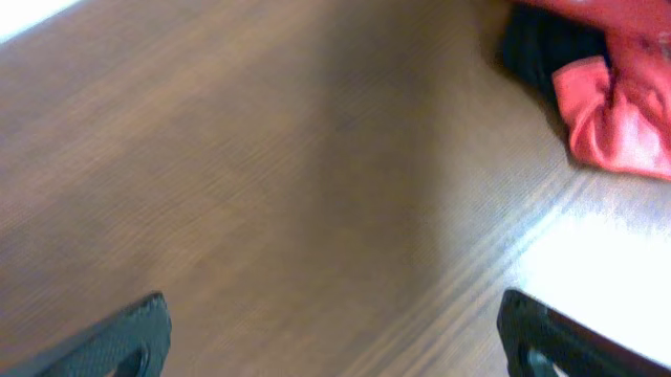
> Say the depth of the spot at x=519, y=81. Report lengths in cm. A rough figure will do. Leave out the unit.
30
> Which one is closer to the lens, the spot at x=301, y=85 or the spot at x=116, y=356, in this image?
spot at x=116, y=356
> what is distance of the spot at x=90, y=164 to the camera
Report lengths in cm. A rough figure will do. Leave out the unit.
26
> depth from camera for the spot at x=122, y=36
Report lengths in cm. A rough figure will do. Leave out the unit.
29
> i need the depth for the spot at x=30, y=245
Report lengths in cm. A rough figure will do. Leave out the unit.
24
> How far would I have to move to get from the spot at x=116, y=356 to the spot at x=424, y=209 in a straight line, in cm? A rough figure will do. Leave out the unit.
22
> What's the 3D distance the spot at x=301, y=85 to the spot at x=90, y=164, in cm? A rough figure will do. Leave out the unit.
17
> From the camera, how far is the spot at x=424, y=209, in cm? A rough figure will do. Leave out the unit.
26
